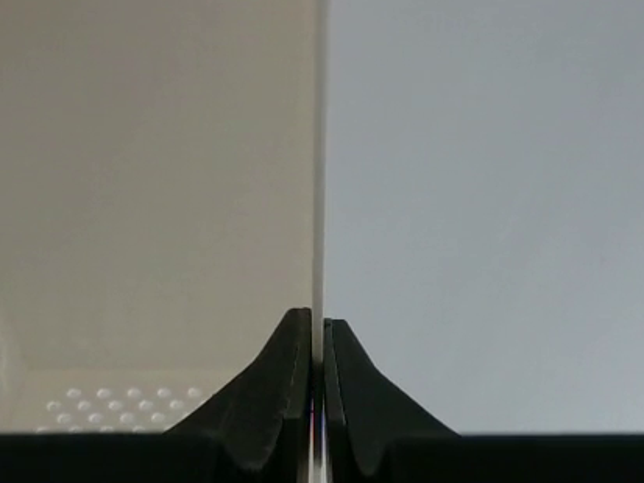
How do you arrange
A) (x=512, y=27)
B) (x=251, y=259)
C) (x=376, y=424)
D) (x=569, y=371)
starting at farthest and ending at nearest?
(x=569, y=371), (x=512, y=27), (x=251, y=259), (x=376, y=424)

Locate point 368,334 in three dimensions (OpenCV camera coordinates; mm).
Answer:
(52, 104, 686)

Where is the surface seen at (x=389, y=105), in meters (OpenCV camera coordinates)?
(0.065, -0.133, 0.596)

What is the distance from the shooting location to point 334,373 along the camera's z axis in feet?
0.33

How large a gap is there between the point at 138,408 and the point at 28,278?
0.220 ft

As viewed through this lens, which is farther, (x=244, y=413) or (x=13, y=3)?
(x=13, y=3)

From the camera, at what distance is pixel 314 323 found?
0.13 m

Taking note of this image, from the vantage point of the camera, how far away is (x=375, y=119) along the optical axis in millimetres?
599

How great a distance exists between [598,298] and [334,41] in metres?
0.42

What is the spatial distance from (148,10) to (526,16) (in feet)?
1.57

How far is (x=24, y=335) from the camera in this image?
9.93 inches

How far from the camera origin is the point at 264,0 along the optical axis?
195mm

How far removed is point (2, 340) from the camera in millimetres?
248

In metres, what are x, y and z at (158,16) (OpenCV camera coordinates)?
(-0.054, -0.074, 0.200)

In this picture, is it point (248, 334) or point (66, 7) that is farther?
point (248, 334)

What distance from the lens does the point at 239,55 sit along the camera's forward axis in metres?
0.20

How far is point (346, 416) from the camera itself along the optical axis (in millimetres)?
83

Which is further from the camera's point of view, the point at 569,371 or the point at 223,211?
the point at 569,371

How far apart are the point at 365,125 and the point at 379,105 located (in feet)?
0.08

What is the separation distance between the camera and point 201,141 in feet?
0.70

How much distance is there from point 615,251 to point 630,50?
22.1cm

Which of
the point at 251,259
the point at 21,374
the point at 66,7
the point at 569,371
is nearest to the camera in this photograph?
the point at 66,7

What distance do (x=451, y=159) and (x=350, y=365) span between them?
54.4 cm
